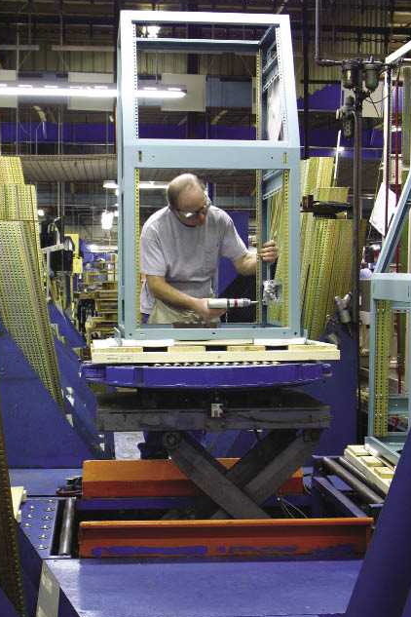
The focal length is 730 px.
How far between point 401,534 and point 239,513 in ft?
6.49

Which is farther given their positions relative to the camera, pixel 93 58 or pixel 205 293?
pixel 93 58

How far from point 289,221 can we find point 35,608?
2227mm

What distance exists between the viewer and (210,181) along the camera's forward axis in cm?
1561

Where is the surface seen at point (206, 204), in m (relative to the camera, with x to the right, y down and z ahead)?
(0.01, -0.62, 4.37)

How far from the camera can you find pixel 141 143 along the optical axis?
364 centimetres

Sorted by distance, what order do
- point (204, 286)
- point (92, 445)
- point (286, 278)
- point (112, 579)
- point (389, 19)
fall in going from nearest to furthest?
point (112, 579) → point (286, 278) → point (204, 286) → point (92, 445) → point (389, 19)

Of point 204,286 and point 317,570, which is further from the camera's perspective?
point 204,286

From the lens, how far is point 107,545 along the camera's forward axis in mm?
3469

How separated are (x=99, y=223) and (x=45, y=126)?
1003cm

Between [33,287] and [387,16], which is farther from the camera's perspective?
[387,16]

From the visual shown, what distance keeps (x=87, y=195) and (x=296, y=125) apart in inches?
853

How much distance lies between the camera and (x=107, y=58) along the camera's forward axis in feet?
62.7

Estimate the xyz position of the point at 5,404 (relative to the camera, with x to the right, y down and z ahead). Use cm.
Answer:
(-146, 69, 526)

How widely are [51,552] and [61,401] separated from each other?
8.04 feet

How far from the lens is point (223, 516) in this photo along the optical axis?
3.65 m

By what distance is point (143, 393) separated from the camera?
3480 mm

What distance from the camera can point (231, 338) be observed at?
3.83 metres

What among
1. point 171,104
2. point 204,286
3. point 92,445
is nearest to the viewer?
point 204,286

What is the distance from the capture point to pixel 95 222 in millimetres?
27697

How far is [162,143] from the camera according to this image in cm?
363

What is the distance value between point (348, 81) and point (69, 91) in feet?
24.3

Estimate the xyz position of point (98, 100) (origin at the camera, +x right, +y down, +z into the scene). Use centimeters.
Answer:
(-210, -408, 1436)
